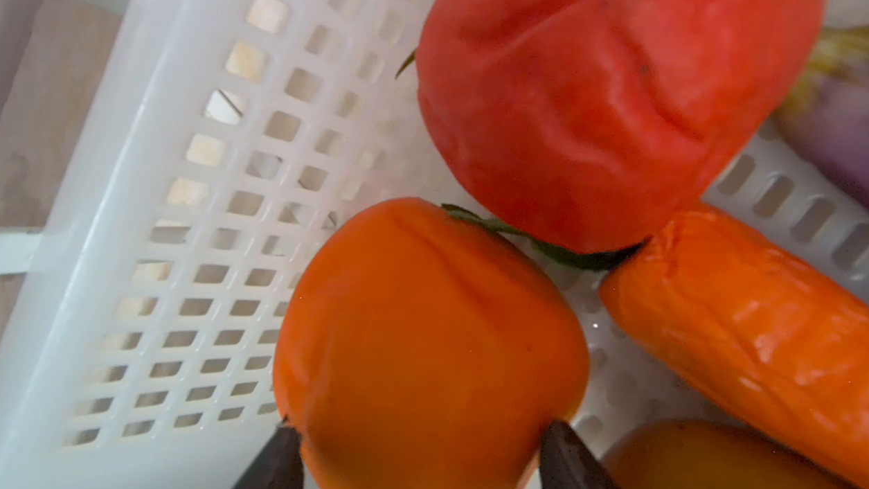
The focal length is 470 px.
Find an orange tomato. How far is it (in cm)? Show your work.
Location: (428, 363)
Edges: (295, 291), (536, 457)
Span in pixels = √((536 − 295)² + (457 − 291)²) = 293 px
Real span ≈ 5.7 cm
Depth = focal length × real span / span in pixels = 470 × 5.7 / 293 = 9.1 cm
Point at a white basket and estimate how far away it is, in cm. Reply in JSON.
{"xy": [176, 76], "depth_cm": 9.0}
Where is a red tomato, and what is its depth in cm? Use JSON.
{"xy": [616, 26], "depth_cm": 6.6}
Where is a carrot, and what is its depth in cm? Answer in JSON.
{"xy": [838, 356], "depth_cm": 8.1}
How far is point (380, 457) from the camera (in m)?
0.085
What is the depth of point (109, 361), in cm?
11.5
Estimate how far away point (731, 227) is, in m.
0.096
